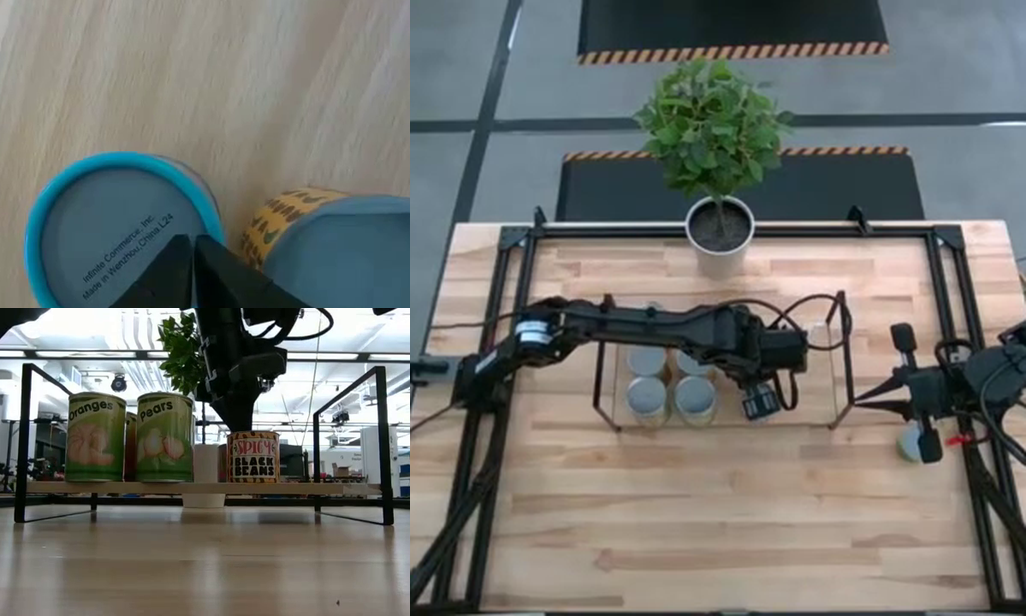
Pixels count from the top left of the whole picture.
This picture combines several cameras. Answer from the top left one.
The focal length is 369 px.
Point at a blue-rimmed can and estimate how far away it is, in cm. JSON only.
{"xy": [100, 233], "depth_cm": 11.3}
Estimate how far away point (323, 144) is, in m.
0.155
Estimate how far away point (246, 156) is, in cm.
15.9
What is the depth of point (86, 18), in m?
0.166
